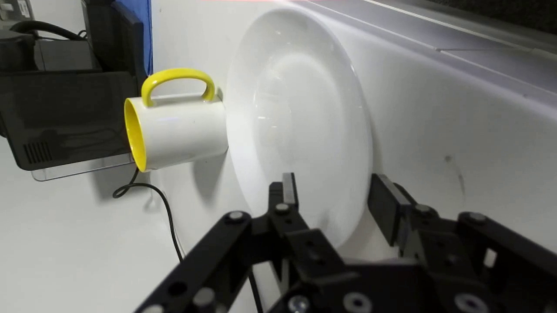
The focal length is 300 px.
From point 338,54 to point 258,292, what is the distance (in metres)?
0.307

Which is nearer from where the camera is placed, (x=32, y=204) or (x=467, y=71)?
(x=467, y=71)

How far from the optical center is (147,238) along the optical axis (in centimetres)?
71.1

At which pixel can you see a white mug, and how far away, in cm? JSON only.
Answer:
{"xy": [185, 131], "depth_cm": 31.0}

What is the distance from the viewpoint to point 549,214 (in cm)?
12.6

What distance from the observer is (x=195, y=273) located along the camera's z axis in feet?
0.293

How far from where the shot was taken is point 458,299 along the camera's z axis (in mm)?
70

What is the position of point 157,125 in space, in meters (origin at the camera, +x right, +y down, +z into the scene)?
(-0.117, -0.031, 0.298)

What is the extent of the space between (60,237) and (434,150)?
2.602 ft

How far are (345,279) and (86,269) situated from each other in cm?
71.7

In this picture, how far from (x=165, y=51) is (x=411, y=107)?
434mm

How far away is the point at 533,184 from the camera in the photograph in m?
0.129

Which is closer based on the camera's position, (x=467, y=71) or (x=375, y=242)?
(x=467, y=71)

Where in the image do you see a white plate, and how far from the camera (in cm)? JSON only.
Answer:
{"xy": [308, 117], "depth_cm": 23.1}

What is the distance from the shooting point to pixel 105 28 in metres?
0.632

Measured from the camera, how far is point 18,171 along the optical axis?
81.8cm

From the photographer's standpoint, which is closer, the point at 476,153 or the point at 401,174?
the point at 476,153

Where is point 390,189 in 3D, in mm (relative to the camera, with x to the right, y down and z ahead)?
(56, 16, 144)

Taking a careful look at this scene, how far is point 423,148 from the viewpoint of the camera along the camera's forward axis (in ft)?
0.542
